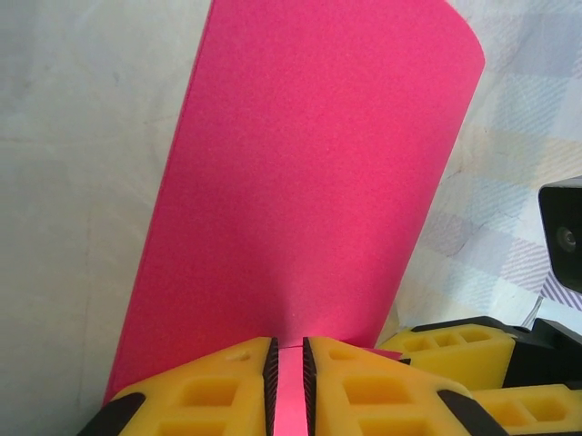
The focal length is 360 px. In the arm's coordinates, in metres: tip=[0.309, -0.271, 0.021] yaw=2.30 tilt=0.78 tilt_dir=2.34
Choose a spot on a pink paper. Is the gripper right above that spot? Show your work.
Pink paper: pixel (324, 109)
Where the gripper would land: (281, 348)
Gap right in the picture ≈ 0.012 m
Gap up in the picture ≈ 0.060 m
Picture right, in the arm's axes = (cos(yaw), sin(yaw)) = (cos(2.30), sin(2.30)) = (-0.666, 0.746)
Picture up, in the arm's axes = (-sin(yaw), cos(yaw)) = (-0.746, -0.666)
Move = gap right × picture right + gap up × picture up = 0.012 × (-0.666, 0.746) + 0.060 × (-0.746, -0.666) = (-0.053, -0.031) m
New position = tip + move = (0.309, -0.271) + (-0.053, -0.031) = (0.256, -0.302) m
Length of the move = √((-0.053)² + (-0.031)²) = 0.061 m
Lined up (within 0.02 m)? 0.061 ≥ 0.02, so no
